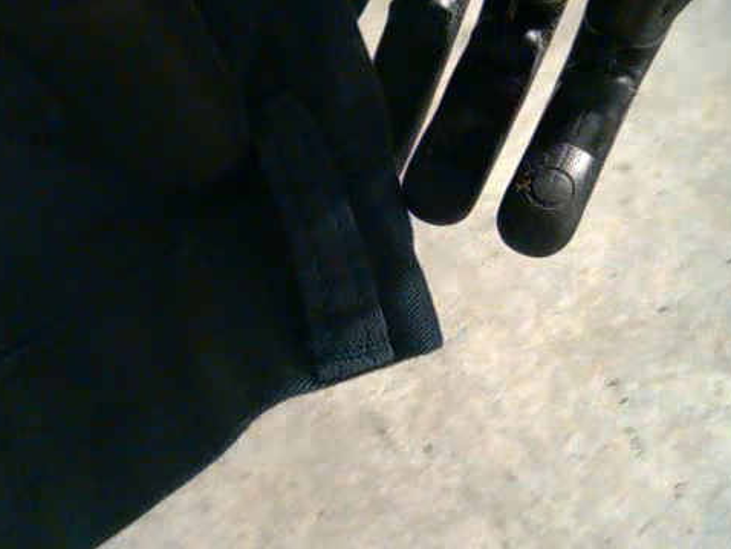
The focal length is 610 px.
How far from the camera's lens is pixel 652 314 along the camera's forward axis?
83.6 cm

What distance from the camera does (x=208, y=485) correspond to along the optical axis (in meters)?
0.734

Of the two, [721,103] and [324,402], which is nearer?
[324,402]

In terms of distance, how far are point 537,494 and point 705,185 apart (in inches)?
20.02

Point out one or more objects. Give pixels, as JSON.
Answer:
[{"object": "shorts", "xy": [101, 366]}]

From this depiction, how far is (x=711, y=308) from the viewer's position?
845mm

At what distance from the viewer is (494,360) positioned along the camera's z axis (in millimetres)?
801

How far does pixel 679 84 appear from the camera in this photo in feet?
3.009

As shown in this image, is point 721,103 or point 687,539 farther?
point 721,103

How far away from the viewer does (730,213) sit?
0.878 meters

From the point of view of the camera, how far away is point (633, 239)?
0.856 m

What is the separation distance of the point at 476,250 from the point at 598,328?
19.5cm

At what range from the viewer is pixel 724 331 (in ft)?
2.755

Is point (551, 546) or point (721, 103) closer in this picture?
point (551, 546)

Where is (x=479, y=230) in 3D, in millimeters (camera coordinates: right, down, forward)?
(157, -62, 838)

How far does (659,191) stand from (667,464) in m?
0.376

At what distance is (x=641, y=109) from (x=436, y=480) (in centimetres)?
61.8

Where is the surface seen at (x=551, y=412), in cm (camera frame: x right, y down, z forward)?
(24.0, 17.7, 79.5)
